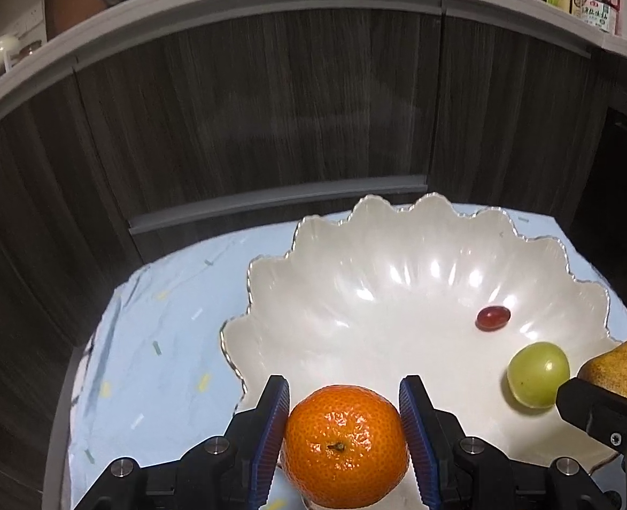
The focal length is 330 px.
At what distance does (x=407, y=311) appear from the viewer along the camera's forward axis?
27.1 cm

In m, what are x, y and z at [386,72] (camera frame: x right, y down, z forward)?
(0.107, -0.296, 0.459)

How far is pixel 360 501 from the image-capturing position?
0.08 meters

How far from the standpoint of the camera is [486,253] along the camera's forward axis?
0.27 m

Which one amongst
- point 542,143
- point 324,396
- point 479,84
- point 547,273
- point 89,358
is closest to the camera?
point 324,396

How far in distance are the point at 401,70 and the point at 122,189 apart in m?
0.52

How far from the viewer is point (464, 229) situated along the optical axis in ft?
0.93

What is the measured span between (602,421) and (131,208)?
26.55 inches

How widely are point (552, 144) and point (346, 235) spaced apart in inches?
23.09

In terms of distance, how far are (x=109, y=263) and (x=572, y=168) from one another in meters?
1.06

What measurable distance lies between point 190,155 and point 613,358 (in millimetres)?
579

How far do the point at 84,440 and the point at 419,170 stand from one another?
0.63m

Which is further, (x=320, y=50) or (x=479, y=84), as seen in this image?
(x=479, y=84)

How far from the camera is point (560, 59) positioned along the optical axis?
0.41 metres

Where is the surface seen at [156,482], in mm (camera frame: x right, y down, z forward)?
(-41, 53, 59)

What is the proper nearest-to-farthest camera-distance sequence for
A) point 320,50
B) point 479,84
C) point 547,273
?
point 547,273 → point 320,50 → point 479,84

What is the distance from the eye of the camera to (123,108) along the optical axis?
436mm

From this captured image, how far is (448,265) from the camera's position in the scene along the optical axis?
0.939 ft

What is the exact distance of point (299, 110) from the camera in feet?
1.61

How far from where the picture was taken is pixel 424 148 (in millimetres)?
551

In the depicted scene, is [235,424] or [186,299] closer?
[235,424]

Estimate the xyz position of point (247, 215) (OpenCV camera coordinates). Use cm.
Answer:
(-12.2, -7.4, 59.3)

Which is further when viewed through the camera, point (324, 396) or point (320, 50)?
point (320, 50)
